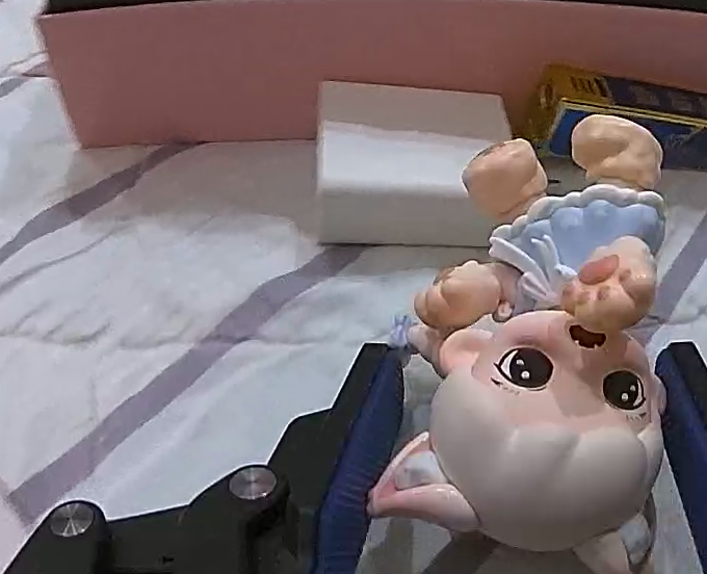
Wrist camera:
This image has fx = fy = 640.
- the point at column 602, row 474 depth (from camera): 8.5 centimeters
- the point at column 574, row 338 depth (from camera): 9.5 centimeters
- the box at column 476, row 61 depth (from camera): 15.6 centimeters
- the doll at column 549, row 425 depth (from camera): 8.7 centimeters
